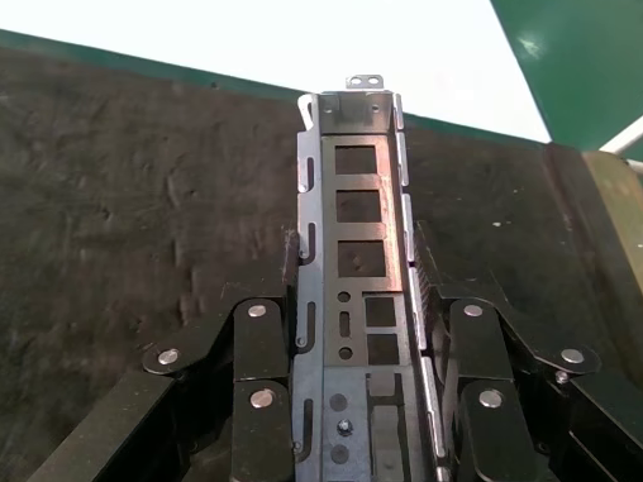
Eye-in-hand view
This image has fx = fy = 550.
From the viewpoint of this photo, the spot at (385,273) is 14.9 cm away.
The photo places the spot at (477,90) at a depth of 46.8 cm.
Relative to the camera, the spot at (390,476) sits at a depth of 11.8 cm.
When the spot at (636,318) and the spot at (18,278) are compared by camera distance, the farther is the spot at (636,318).
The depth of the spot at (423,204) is 23.5 cm.
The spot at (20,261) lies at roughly 15.3 cm from the camera.
